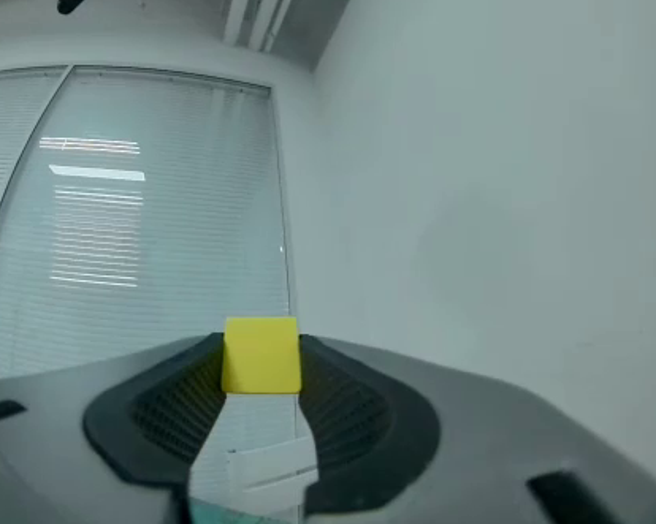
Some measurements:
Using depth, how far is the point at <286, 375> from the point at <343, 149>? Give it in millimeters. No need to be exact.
1084

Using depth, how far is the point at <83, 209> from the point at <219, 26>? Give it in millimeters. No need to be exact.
1521

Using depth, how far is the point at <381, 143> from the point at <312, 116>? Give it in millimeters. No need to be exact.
514

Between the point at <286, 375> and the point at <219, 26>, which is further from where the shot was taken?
point at <219, 26>

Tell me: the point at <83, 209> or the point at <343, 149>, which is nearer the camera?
point at <83, 209>

